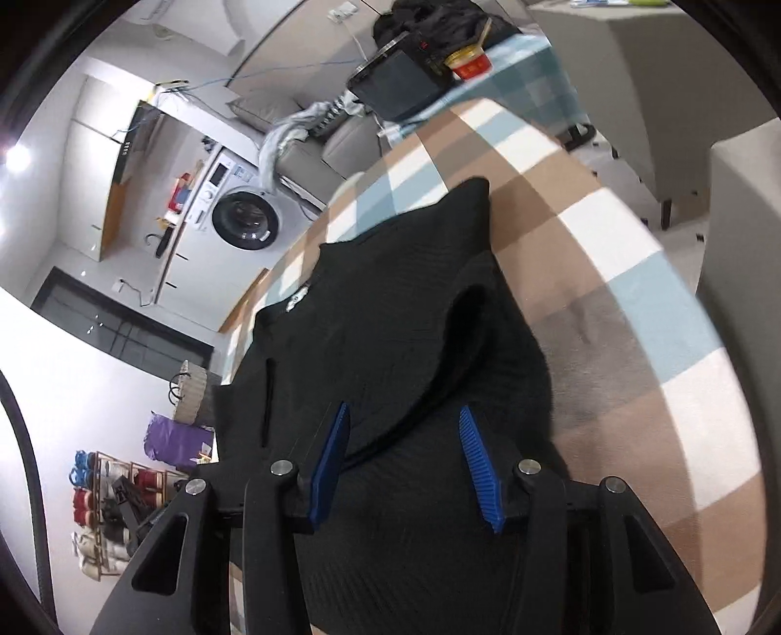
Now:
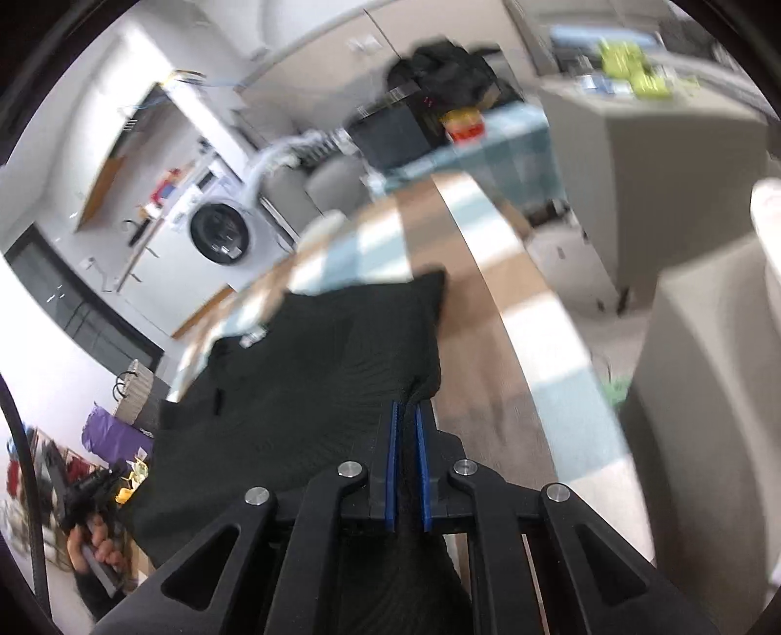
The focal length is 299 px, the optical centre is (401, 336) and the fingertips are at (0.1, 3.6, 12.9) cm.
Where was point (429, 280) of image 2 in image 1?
[471, 189]
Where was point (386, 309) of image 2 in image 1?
[430, 227]
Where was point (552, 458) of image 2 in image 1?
[645, 355]
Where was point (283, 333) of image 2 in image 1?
[325, 285]
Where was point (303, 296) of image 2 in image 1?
[339, 243]
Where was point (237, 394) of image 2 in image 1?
[288, 358]
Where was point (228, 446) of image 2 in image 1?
[286, 407]
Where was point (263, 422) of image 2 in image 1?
[320, 373]
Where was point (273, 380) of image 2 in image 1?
[323, 330]
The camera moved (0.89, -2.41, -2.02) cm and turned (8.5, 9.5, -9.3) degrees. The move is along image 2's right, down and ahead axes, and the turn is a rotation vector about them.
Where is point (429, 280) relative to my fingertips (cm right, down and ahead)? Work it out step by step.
In image 1: (471, 189)
Lens distortion: too large to triangulate
Depth by eye ≈ 25.2 cm
Right of the camera = (x - centre x) × depth / focal length = (429 - 401) × 25.2 / 299 = 2.4 cm
Down from the camera = (y - centre y) × depth / focal length = (280 - 336) × 25.2 / 299 = -4.7 cm
Offset = (right, down, depth) - fingertips = (2.4, -4.7, 25.2) - (0.1, 3.6, 12.9) = (2.3, -8.3, 12.3) cm
Would the fingertips close on that exact spot? no
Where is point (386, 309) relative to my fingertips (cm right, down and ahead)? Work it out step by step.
In image 1: (430, 227)
Lens distortion: too large to triangulate
Depth by eye ≈ 25.2 cm
Right of the camera = (x - centre x) × depth / focal length = (386 - 401) × 25.2 / 299 = -1.3 cm
Down from the camera = (y - centre y) × depth / focal length = (309 - 336) × 25.2 / 299 = -2.3 cm
Offset = (right, down, depth) - fingertips = (-1.3, -2.3, 25.2) - (0.1, 3.6, 12.9) = (-1.4, -5.9, 12.3) cm
Would the fingertips close on that exact spot? no
